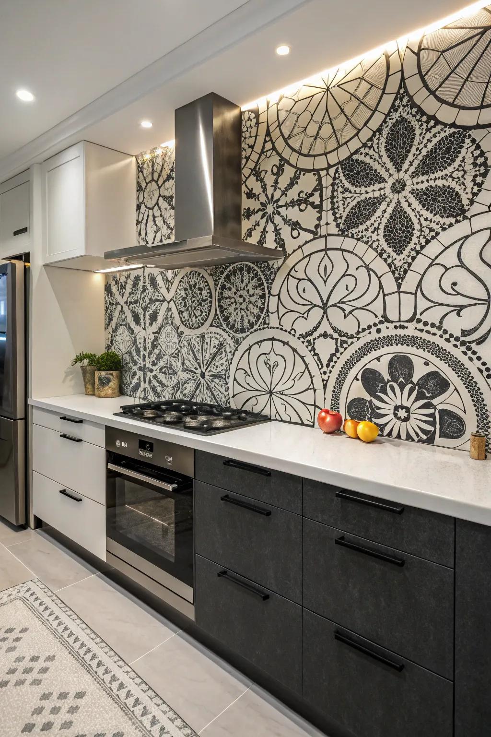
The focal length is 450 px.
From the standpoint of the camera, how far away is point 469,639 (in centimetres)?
115

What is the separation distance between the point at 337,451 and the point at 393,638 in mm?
614

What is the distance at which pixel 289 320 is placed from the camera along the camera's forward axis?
2.26 meters

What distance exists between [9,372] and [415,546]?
9.40 feet

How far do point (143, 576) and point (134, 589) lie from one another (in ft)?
0.94

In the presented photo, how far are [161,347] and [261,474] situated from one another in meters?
1.59

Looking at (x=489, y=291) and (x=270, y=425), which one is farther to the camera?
(x=270, y=425)

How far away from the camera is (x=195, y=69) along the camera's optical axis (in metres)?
2.04

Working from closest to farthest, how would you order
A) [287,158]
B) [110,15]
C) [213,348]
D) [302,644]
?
[302,644], [110,15], [287,158], [213,348]

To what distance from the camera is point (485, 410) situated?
165 centimetres

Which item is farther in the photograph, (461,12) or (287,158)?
(287,158)

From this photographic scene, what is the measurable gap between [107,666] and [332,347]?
1.68m

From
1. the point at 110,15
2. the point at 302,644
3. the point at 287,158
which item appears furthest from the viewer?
the point at 287,158

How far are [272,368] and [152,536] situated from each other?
3.37 ft

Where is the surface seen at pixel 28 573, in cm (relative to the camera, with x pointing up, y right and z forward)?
(-120, -127, 260)

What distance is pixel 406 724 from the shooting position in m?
1.27

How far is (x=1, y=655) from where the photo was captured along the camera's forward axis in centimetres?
193

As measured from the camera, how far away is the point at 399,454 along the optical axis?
164 centimetres

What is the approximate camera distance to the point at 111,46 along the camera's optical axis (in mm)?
2031

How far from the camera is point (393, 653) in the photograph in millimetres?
1293

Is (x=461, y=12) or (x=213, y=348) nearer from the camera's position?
(x=461, y=12)

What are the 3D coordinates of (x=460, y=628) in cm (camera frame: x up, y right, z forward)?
(-68, 56, 116)

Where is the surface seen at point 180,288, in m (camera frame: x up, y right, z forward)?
(0.51, -0.42, 2.86)
